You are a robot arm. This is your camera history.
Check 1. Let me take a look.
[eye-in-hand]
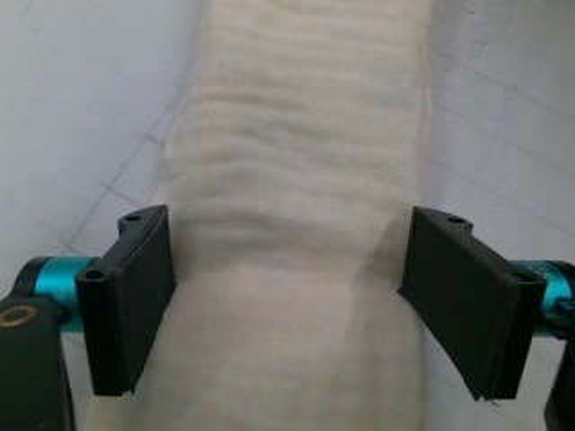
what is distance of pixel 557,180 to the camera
5.3 inches
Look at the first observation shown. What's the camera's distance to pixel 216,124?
3.7 inches
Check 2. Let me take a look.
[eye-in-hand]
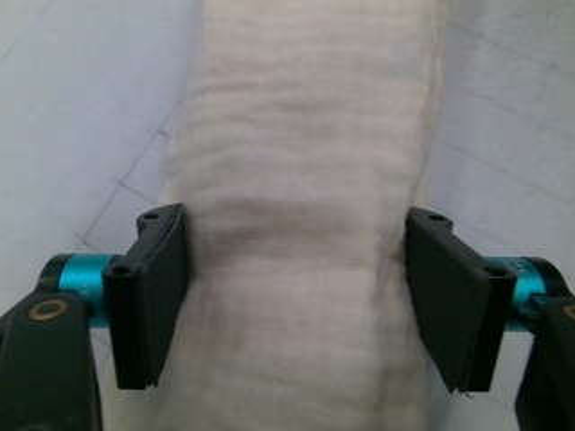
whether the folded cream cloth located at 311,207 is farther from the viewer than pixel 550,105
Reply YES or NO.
NO
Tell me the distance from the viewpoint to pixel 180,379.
3.2 inches
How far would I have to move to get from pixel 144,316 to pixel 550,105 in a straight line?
5.2 inches
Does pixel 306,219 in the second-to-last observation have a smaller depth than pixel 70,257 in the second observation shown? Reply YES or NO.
NO
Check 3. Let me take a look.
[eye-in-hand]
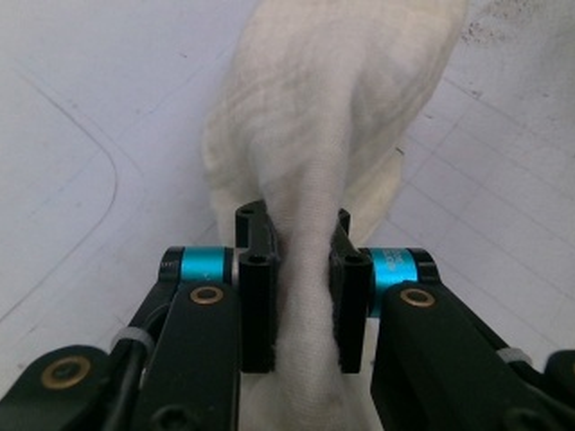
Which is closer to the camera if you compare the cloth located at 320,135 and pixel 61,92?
the cloth located at 320,135
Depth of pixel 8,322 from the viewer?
5.2 inches
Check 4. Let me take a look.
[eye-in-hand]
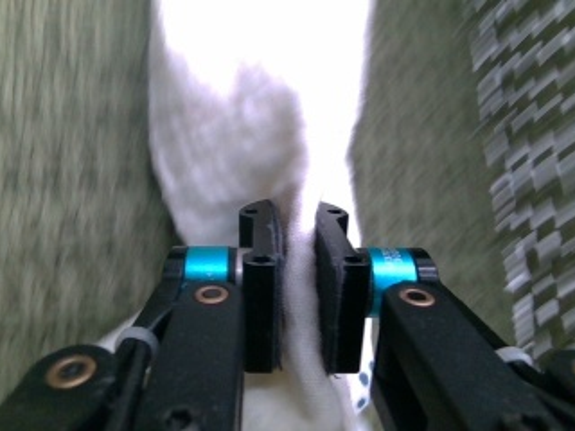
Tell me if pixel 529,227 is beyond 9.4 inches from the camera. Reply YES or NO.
NO
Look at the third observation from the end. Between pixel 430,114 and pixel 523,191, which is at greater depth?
pixel 523,191
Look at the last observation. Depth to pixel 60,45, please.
4.7 inches
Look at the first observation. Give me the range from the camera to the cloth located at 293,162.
3.8 inches
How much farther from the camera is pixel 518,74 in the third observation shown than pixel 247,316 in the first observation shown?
4.4 inches
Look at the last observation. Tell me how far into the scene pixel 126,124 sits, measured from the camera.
4.8 inches
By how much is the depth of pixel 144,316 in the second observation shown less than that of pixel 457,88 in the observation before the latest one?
5.1 inches
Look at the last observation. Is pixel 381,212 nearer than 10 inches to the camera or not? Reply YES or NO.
YES
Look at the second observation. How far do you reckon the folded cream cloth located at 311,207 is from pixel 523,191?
2.9 inches
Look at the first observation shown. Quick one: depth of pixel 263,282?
3.6 inches
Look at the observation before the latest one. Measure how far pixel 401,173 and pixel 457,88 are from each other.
2.3 inches
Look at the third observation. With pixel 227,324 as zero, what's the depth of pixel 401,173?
4.2 inches
